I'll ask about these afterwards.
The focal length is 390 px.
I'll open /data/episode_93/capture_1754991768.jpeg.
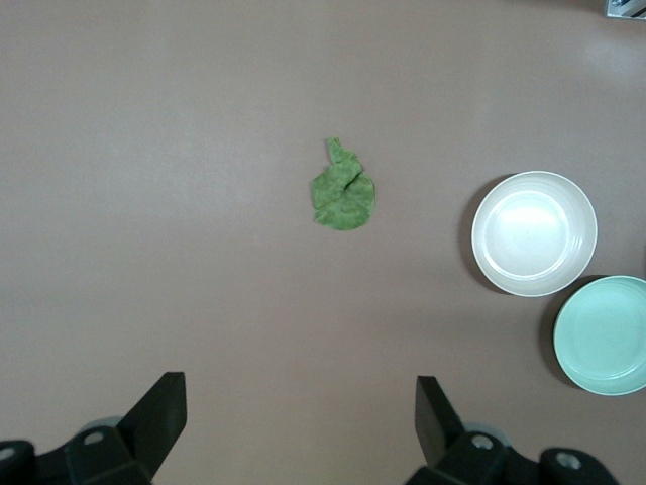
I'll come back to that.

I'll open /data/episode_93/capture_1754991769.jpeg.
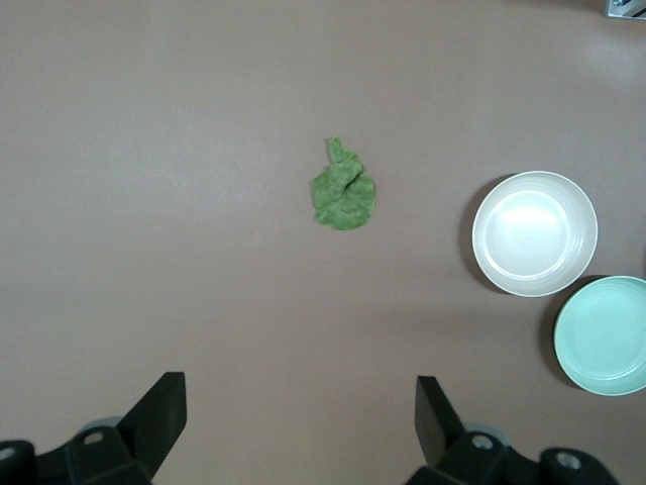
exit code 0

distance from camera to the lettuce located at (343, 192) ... 0.622 m
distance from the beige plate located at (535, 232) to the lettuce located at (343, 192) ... 0.316 m
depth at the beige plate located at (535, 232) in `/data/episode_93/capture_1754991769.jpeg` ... 0.627 m
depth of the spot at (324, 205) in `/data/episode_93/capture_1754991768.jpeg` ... 0.627 m
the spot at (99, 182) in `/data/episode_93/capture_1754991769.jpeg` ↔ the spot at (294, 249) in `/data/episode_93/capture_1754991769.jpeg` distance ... 0.331 m
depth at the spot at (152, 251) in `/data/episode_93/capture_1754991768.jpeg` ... 0.635 m
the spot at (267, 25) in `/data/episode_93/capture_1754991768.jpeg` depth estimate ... 0.605 m
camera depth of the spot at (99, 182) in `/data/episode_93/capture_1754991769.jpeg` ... 0.624 m
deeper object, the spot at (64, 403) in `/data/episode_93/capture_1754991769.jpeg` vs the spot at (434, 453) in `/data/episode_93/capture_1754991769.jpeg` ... The spot at (64, 403) in `/data/episode_93/capture_1754991769.jpeg`
